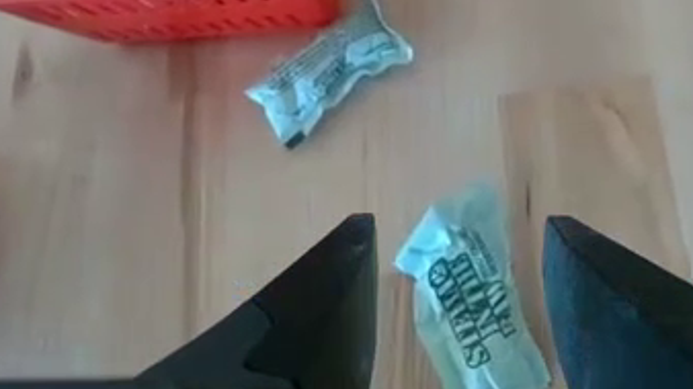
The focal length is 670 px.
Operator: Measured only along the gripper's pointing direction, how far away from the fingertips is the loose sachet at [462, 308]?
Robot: 5 cm.
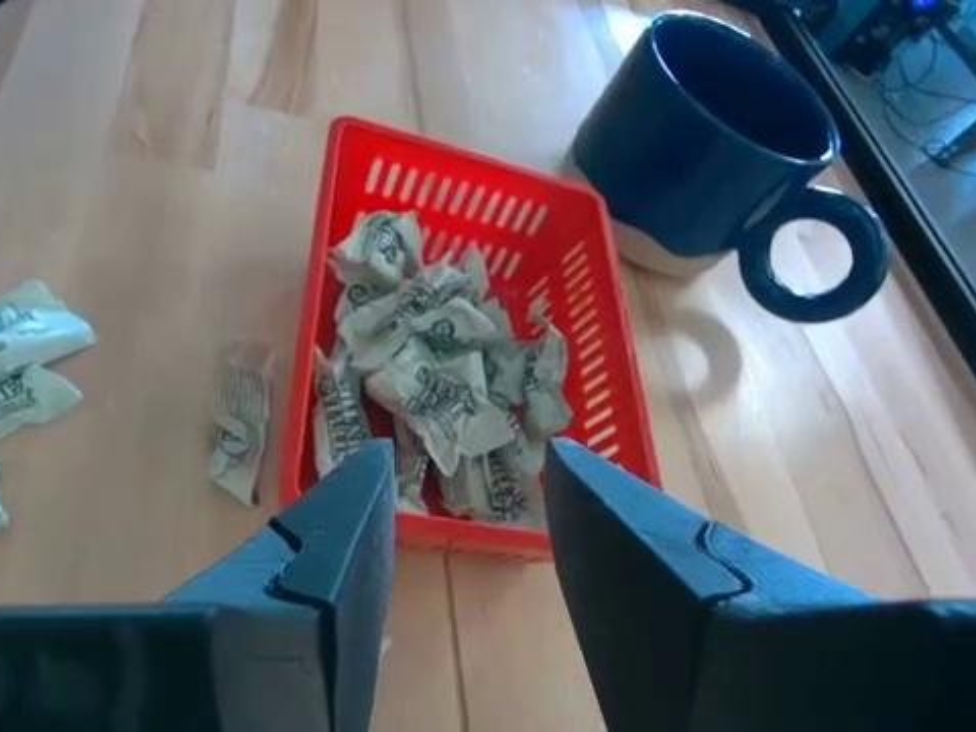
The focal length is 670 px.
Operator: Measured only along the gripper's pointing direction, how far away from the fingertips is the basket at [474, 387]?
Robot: 12 cm.
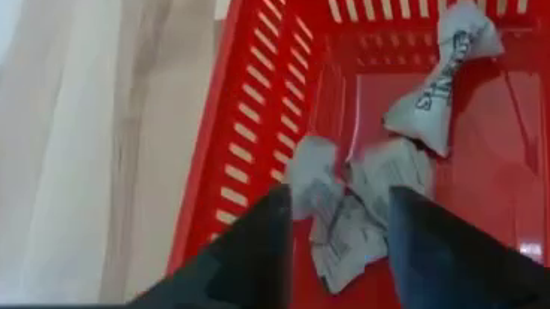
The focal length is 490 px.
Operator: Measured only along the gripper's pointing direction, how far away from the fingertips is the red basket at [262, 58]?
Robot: 7 cm.
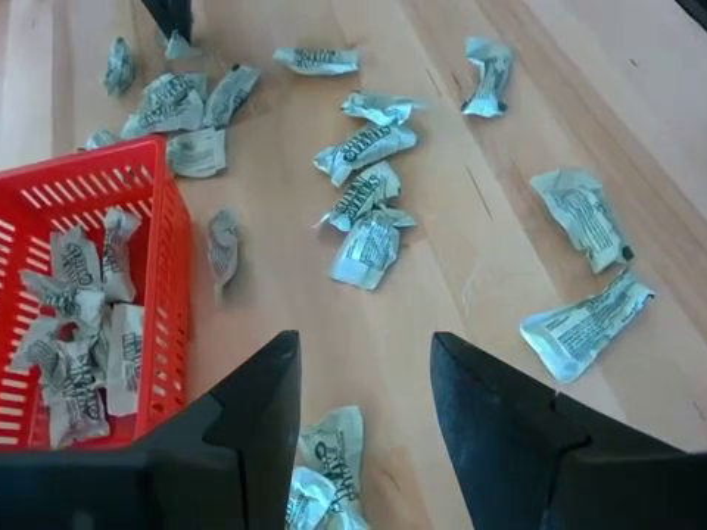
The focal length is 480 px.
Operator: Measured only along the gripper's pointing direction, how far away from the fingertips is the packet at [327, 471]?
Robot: 6 cm.
